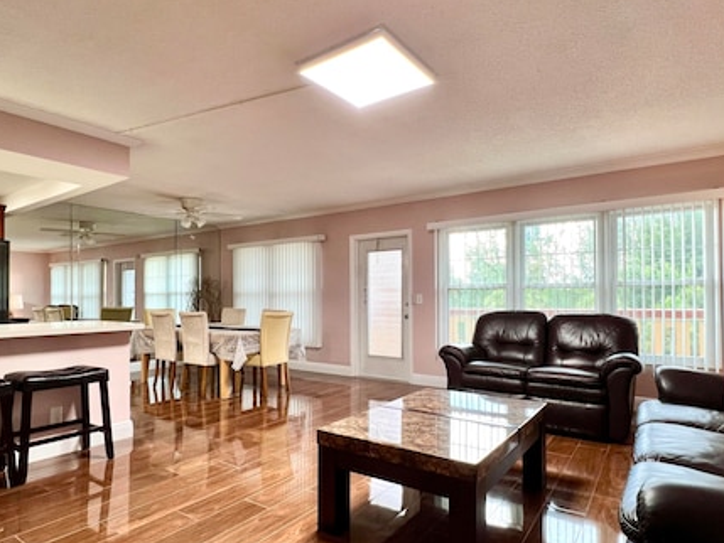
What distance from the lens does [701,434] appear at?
6.70 ft

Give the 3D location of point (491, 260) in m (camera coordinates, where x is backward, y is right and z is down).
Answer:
(-5.33, 1.55, -0.12)

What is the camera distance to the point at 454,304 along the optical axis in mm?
5604

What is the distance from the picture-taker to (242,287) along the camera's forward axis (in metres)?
7.85

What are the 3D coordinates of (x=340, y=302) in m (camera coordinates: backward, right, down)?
(-6.70, -0.32, 0.48)

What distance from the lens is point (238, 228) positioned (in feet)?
26.0

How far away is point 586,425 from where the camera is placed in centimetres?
347

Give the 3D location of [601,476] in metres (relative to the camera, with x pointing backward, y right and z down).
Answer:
(-2.75, 1.51, 1.29)

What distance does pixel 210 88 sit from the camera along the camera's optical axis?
9.45 feet

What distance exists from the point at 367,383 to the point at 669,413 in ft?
12.7

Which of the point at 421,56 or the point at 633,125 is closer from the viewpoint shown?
the point at 421,56

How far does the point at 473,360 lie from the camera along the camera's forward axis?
4.37 metres

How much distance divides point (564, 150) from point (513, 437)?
3.01 meters

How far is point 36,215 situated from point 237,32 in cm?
493

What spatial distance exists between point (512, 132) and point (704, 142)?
177 centimetres

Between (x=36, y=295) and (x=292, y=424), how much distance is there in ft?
13.2

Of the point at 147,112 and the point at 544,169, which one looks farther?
the point at 544,169

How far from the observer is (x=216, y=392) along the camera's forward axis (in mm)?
5219

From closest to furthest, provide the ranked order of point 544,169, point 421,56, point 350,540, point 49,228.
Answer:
point 350,540, point 421,56, point 544,169, point 49,228

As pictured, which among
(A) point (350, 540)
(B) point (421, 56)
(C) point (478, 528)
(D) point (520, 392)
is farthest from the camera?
(D) point (520, 392)

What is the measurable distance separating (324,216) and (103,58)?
4.47 metres

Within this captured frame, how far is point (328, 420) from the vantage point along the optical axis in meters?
3.98

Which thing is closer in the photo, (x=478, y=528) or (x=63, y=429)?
(x=478, y=528)
